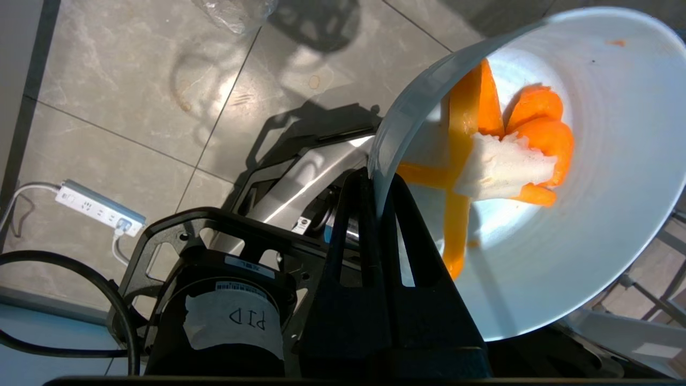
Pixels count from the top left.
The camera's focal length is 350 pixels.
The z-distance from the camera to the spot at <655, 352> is 1205 mm.
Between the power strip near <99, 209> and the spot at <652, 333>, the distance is 1729 mm.
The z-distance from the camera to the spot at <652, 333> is 1144 mm.
